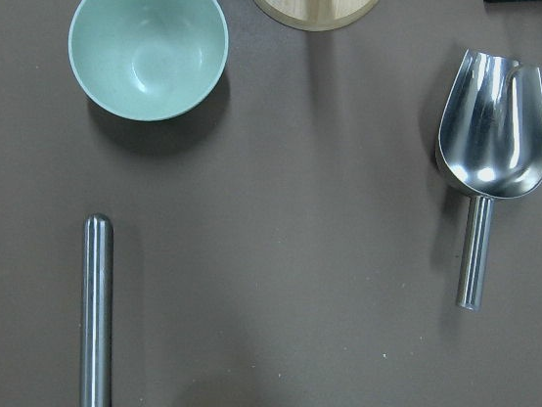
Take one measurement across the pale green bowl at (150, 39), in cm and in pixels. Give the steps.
Real size ≈ 13.3 cm
Edges: (68, 43), (227, 43)
Size in pixels = 227 - 68 = 159 px
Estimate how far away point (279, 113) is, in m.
0.432
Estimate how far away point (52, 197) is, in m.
0.424
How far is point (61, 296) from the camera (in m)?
0.416
